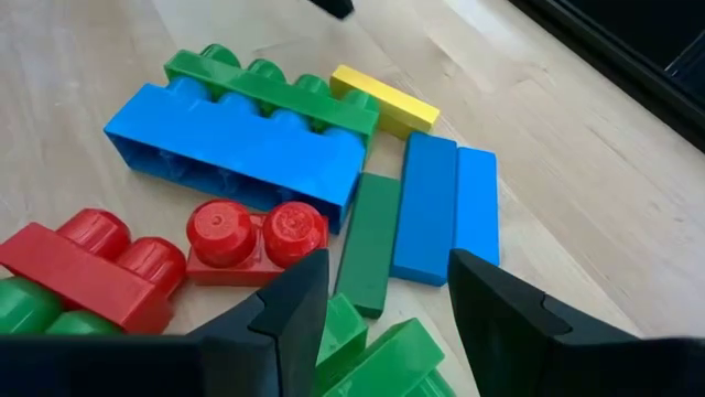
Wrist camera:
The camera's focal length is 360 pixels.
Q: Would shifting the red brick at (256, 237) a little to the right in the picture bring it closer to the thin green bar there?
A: Yes
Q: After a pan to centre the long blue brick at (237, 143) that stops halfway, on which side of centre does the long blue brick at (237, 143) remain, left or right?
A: Left
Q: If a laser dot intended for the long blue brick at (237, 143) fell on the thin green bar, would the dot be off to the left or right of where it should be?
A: Right
